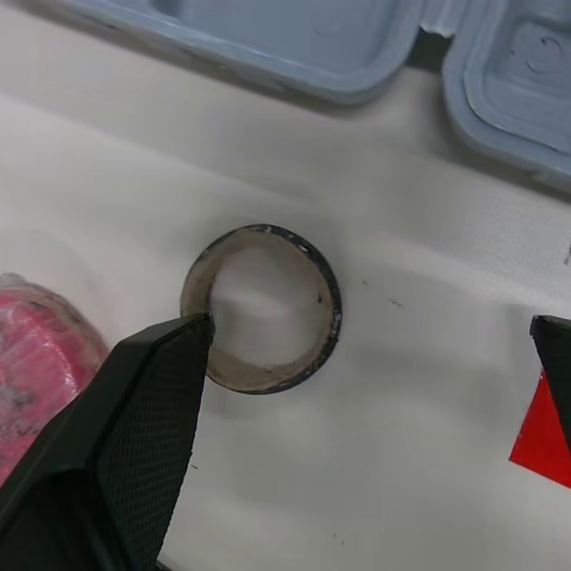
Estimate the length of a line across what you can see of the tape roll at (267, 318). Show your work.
Physical size ≈ 4.1 cm
Edge pixels: (230, 232), (297, 385)
Size in the image = √((297 − 230)² + (385 − 232)²) = 167 px
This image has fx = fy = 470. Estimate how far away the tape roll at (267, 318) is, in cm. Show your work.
Depth = focal length × physical size / size in the image = 470 × 4.1 / 167 = 11.5 cm
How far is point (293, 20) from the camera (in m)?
0.106
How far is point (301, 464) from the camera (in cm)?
11.9
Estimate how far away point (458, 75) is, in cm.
9.7
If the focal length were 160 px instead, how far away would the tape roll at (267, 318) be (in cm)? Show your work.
Depth = focal length × physical size / size in the image = 160 × 4.1 / 167 = 3.9 cm
